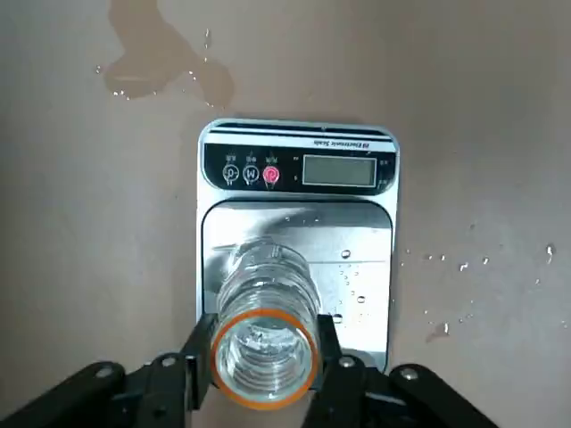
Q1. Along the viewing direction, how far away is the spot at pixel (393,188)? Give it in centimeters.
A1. about 26.2cm

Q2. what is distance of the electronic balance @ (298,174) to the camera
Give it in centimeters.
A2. about 25.5cm

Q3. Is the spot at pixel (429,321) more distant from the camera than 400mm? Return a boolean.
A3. false

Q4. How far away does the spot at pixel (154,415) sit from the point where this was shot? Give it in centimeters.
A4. about 7.7cm

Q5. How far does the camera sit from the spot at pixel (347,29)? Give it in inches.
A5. about 10.4in

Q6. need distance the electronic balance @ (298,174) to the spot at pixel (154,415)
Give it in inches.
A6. about 7.8in

